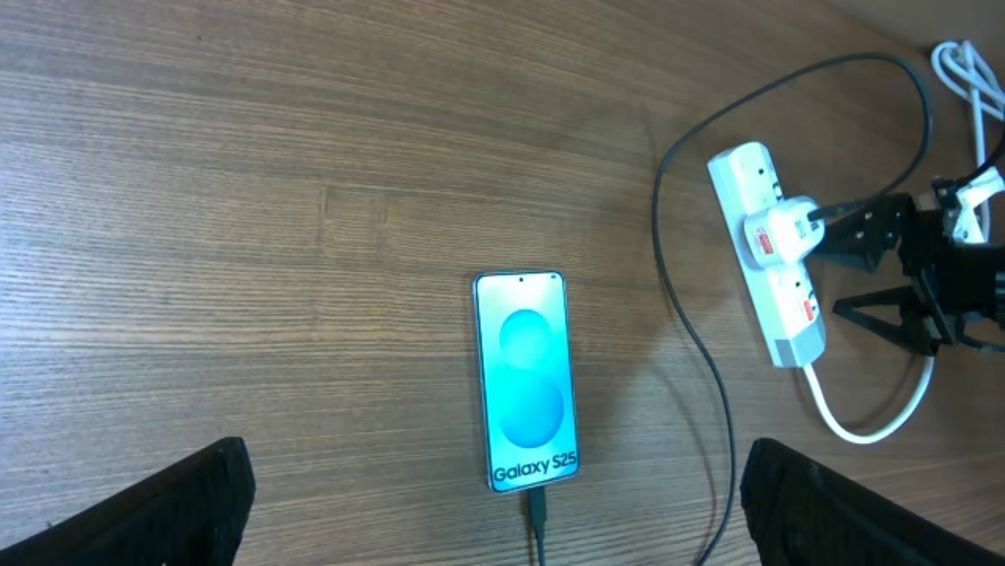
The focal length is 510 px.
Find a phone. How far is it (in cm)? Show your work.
Position in the image: (522, 308)
Edges: (517, 272), (535, 484)
Span in pixels = √((535 − 517)² + (484 − 272)²) = 213 px
True span ≈ 14.5 cm
Distance = focal length × true span ÷ span in pixels = 510 × 14.5 ÷ 213 = 34.7 cm
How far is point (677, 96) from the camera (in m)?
0.452
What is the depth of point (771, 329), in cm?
46.3
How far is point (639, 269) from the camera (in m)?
0.414
